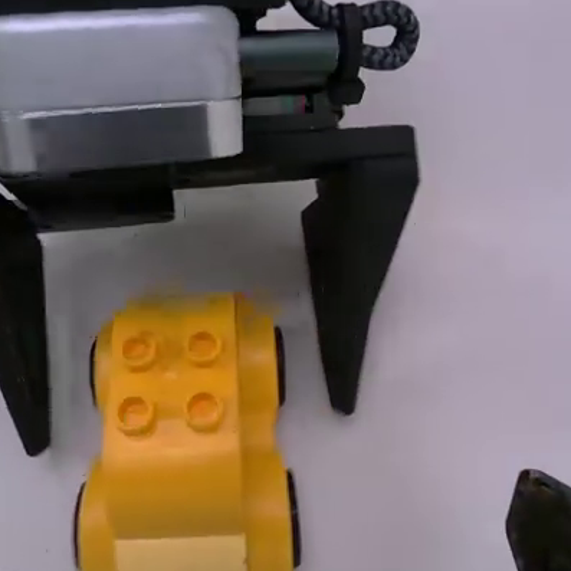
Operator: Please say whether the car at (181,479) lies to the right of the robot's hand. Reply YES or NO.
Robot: NO
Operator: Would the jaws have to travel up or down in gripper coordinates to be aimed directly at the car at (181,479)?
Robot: Down.
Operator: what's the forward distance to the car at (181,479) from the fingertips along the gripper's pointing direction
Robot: Roughly 29 mm.
